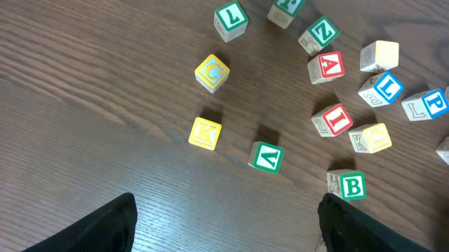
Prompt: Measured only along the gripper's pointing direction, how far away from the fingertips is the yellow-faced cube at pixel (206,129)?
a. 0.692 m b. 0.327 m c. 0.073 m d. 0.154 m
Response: d. 0.154 m

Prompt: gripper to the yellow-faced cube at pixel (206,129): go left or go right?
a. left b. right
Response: a. left

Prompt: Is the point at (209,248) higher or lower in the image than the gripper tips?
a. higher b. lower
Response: b. lower

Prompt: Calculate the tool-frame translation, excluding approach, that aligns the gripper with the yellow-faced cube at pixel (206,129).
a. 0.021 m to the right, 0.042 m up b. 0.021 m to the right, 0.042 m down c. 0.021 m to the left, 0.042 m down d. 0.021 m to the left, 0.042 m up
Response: c. 0.021 m to the left, 0.042 m down

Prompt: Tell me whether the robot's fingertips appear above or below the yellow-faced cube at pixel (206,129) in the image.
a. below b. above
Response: a. below

